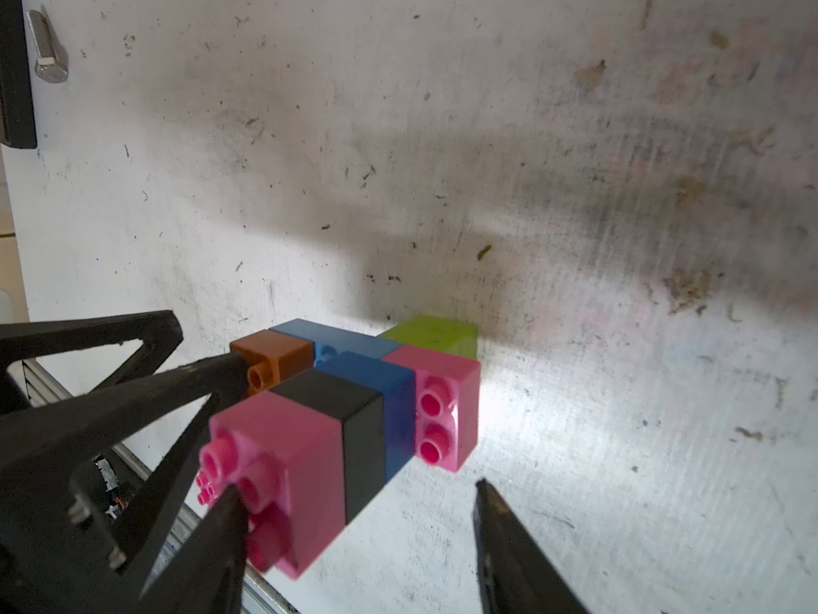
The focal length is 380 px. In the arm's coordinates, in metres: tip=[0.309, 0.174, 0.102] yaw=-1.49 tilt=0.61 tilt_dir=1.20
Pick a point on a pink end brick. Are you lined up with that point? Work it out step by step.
Pink end brick: pixel (445, 375)
Spot straight below the gripper: (437, 420)
Offset right in the picture: about 0.001 m
Offset up in the picture: about 0.015 m
Picture right, in the arm's axes = (cos(yaw), sin(yaw)) = (cos(-1.49), sin(-1.49)) = (0.081, -0.997)
Picture up, in the arm's axes = (-sin(yaw), cos(yaw)) = (0.997, 0.081)
Move = offset right * picture right + offset up * picture up = 0.001 * (0.081, -0.997) + 0.015 * (0.997, 0.081) = (0.015, 0.000) m
New position = tip + move = (0.309, 0.174) + (0.015, 0.000) = (0.324, 0.174) m
Distance to move = sqrt(0.015^2 + 0.000^2) = 0.015 m
Lined up (within 0.02 m)? 0.015 < 0.02, so yes
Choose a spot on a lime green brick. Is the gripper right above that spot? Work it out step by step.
Lime green brick: pixel (430, 333)
Spot straight below the gripper: (437, 420)
Offset right in the picture: about -0.019 m
Offset up in the picture: about 0.018 m
Picture right, in the arm's axes = (cos(yaw), sin(yaw)) = (cos(-1.49), sin(-1.49)) = (0.081, -0.997)
Picture up, in the arm's axes = (-sin(yaw), cos(yaw)) = (0.997, 0.081)
Move = offset right * picture right + offset up * picture up = -0.019 * (0.081, -0.997) + 0.018 * (0.997, 0.081) = (0.016, 0.020) m
New position = tip + move = (0.309, 0.174) + (0.016, 0.020) = (0.325, 0.194) m
Distance to move = sqrt(0.016^2 + 0.020^2) = 0.026 m
Lined up (within 0.02 m)? 0.026 >= 0.02, so no
